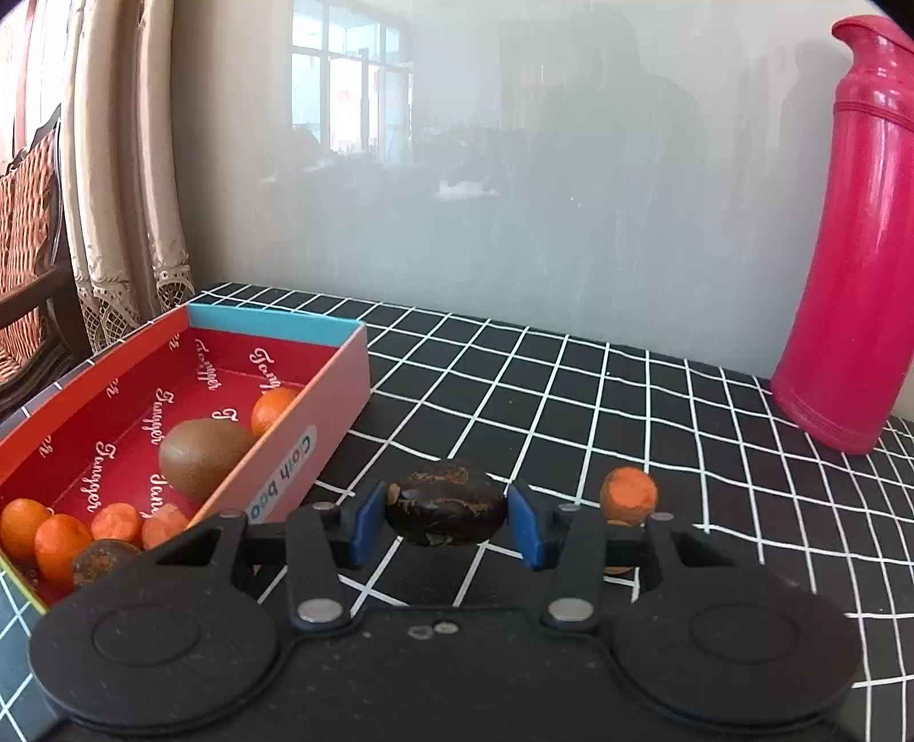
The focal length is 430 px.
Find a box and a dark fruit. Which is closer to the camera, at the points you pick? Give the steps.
Box: pixel (84, 452), depth ≈ 20.6 cm
Dark fruit: pixel (449, 503), depth ≈ 12.2 cm
Depths: 12.2 < 20.6
Closer to the camera: dark fruit
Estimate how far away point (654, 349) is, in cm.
39.5
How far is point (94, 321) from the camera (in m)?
0.490
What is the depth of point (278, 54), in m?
0.371
